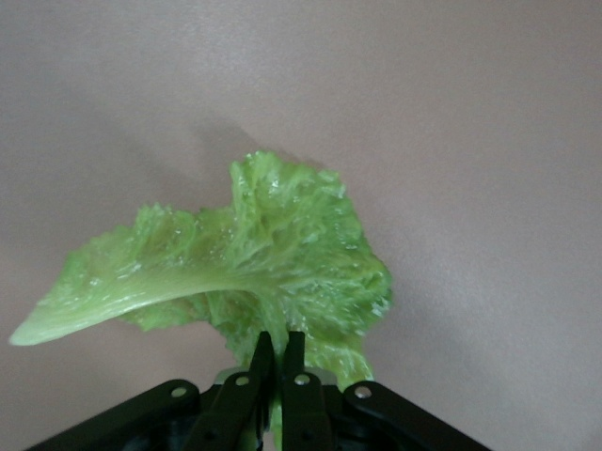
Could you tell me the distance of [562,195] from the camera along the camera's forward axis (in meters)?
0.20

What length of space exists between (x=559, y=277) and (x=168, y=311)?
8.31 inches

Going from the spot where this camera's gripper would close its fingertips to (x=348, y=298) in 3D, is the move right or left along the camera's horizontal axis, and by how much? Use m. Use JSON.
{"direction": "right", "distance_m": 0.031}

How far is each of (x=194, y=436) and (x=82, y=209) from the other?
13.9 centimetres

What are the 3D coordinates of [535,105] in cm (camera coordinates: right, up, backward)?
(11.8, 6.3, -18.5)

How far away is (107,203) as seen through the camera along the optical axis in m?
0.18

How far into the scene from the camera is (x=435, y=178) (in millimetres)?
189

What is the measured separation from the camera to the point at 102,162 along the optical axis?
0.18m

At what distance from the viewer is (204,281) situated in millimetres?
153

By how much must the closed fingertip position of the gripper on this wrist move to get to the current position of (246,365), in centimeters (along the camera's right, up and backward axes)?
(-1.6, 0.1, -0.1)

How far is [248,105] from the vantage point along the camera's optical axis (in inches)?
6.90

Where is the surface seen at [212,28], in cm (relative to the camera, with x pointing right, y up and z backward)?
(-4.2, 9.3, -16.7)

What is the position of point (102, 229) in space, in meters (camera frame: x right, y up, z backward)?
(-0.102, 0.000, -0.182)

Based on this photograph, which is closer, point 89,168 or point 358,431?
point 358,431

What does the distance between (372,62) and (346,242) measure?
8.8 centimetres

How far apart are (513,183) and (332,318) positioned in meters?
0.12

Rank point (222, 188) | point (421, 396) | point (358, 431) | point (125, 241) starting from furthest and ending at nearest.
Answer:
point (421, 396) > point (222, 188) > point (125, 241) > point (358, 431)

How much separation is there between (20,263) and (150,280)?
8.4cm

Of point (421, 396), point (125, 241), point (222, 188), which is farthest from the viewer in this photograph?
point (421, 396)

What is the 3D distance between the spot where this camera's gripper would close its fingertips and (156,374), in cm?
8.2

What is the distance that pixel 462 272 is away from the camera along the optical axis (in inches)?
7.89

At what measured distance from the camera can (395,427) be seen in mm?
94

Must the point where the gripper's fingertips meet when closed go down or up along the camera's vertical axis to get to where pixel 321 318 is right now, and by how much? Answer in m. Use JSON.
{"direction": "up", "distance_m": 0.023}

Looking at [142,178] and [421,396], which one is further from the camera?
[421,396]

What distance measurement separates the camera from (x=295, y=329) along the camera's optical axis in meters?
0.16

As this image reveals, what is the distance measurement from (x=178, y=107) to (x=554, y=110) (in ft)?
0.62
